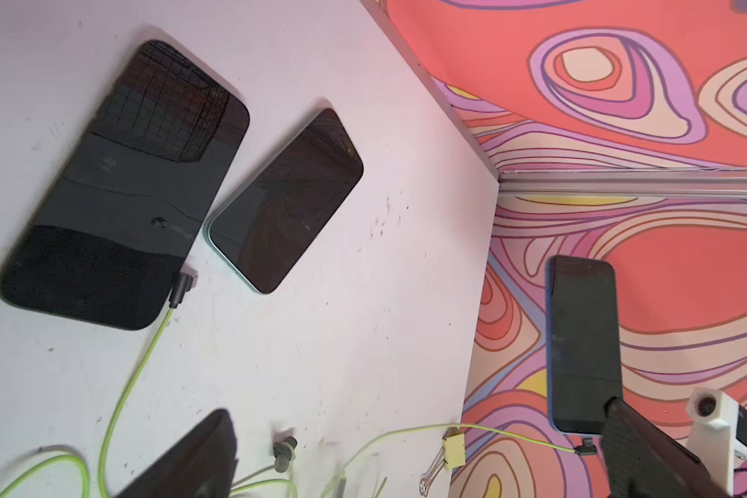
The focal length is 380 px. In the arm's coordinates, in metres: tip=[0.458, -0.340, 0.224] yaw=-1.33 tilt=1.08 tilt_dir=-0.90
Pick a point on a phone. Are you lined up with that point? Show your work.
Phone: at (264, 228)
Going straight down, the gripper lands at: (89, 305)
Error right in the image ≈ 0.106 m
Error up in the image ≈ 0.028 m
Image right, in the arm's axes = (cos(yaw), sin(yaw)) = (cos(-1.33), sin(-1.33)) = (0.238, -0.971)
Image up, in the arm's axes = (-sin(yaw), cos(yaw)) = (0.971, 0.238)
Move = error right × image right + error up × image up = 0.106 × (0.238, -0.971) + 0.028 × (0.971, 0.238) = (0.052, -0.096) m
Goal = tip + move = (0.458, -0.340) + (0.052, -0.096) = (0.510, -0.436) m
Length of the move = √(0.052² + (-0.096)²) = 0.109 m
Lined up (within 0.02 m)? 0.109 ≥ 0.02, so no
